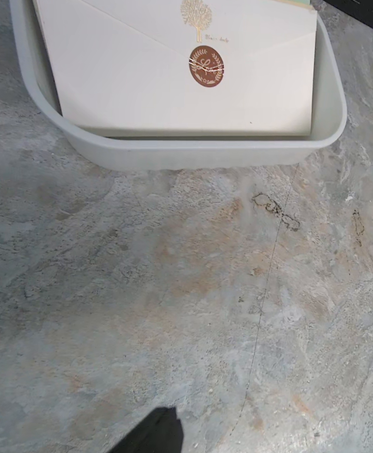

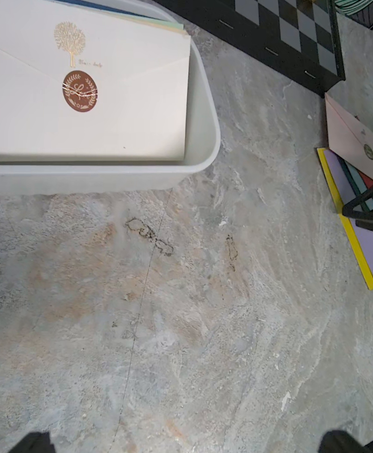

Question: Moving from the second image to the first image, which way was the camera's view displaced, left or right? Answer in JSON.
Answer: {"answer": "left"}

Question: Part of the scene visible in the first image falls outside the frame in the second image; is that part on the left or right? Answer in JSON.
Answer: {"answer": "left"}

